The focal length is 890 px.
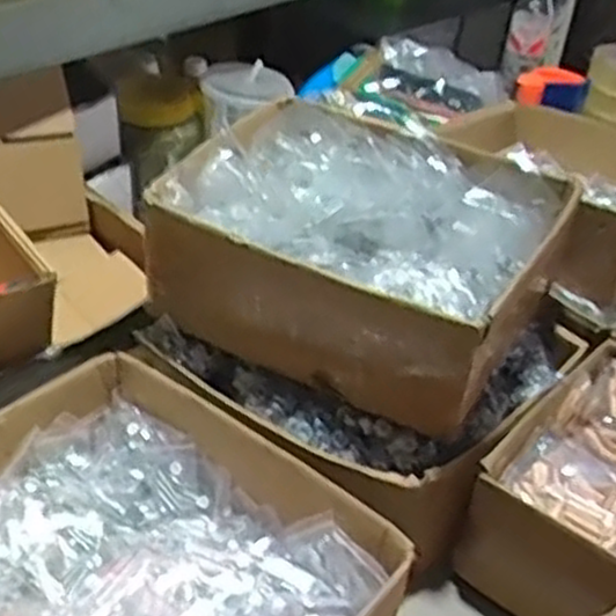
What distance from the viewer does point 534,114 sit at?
1.12m

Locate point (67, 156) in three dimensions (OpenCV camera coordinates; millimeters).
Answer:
(-261, -164, 957)

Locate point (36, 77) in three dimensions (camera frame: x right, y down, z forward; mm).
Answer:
(-279, -237, 906)

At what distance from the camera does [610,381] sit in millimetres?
824

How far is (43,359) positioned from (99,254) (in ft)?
0.71

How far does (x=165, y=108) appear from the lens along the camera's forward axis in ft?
3.78

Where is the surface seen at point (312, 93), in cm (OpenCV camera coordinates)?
(0.5, -28.8, 119.8)

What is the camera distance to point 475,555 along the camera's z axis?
734mm

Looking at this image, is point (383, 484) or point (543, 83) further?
point (543, 83)

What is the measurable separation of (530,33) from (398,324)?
0.94 metres

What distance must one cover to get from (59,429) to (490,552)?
37.2cm

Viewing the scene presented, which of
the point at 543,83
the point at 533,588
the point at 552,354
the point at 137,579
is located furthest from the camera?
the point at 543,83

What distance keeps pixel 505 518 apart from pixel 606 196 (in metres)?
0.49

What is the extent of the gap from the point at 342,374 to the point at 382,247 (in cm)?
14.3

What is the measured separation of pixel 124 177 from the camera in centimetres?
106.6

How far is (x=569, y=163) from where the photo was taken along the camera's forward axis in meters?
1.18

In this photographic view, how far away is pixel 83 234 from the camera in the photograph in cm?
97.8

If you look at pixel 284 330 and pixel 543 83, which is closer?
pixel 284 330

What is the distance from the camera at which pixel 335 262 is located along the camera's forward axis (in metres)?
0.76

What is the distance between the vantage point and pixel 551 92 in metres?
1.42

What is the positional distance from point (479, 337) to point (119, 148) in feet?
2.00

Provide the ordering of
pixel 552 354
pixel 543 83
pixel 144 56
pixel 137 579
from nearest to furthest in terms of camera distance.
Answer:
pixel 137 579 → pixel 552 354 → pixel 144 56 → pixel 543 83

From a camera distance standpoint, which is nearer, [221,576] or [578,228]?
[221,576]
